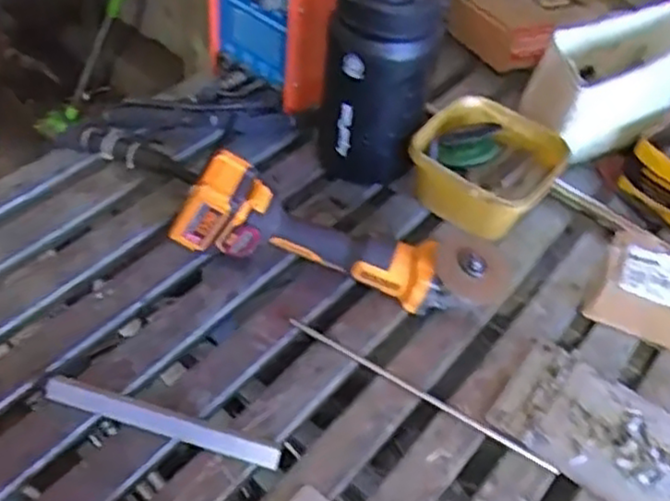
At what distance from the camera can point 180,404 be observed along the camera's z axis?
27.99 inches

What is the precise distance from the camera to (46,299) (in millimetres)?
797

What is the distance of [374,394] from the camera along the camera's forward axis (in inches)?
29.11

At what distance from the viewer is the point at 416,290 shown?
773 mm

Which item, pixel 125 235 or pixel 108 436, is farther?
pixel 125 235

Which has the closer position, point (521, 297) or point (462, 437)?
point (462, 437)

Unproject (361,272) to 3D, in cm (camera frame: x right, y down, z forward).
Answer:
(2.9, 2.5, 79.3)

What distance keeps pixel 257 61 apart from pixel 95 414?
0.532m

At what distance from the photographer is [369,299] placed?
32.67 inches

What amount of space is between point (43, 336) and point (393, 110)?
0.467m

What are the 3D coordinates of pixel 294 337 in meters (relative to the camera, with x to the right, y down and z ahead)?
(-0.044, 0.096, 0.788)

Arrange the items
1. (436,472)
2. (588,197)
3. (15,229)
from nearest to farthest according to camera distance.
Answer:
(436,472)
(15,229)
(588,197)

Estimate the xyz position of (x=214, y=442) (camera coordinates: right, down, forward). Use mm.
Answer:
(-116, 185, 691)

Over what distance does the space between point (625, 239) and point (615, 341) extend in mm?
118

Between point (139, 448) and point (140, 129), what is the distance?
45.7 cm

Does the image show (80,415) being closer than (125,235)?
Yes

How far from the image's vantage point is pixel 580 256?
0.897 meters

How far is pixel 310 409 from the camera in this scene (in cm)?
73.9

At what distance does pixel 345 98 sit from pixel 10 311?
1.459 feet

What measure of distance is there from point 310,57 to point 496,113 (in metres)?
0.261

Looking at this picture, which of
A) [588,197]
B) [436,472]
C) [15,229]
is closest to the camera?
[436,472]

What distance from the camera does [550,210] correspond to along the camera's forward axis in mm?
944

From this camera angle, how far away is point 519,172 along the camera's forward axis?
884mm
